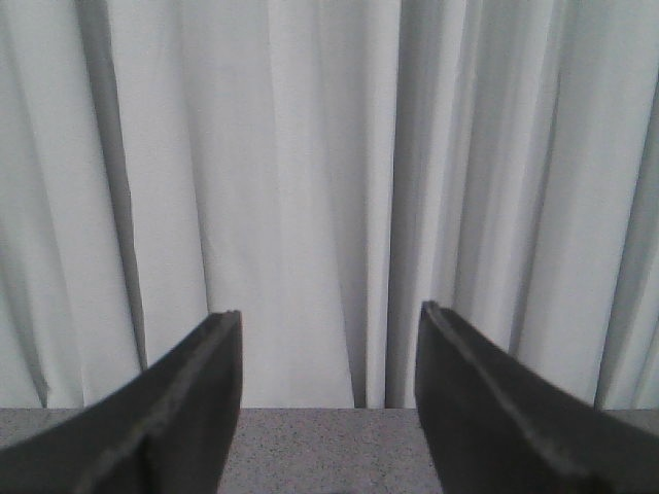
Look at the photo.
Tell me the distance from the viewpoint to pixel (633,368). 28.8 inches
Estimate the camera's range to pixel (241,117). 24.1 inches
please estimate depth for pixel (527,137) 24.4 inches
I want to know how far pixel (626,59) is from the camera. 23.9 inches
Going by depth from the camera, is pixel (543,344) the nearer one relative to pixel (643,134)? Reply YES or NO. NO
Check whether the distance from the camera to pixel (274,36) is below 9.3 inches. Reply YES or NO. NO
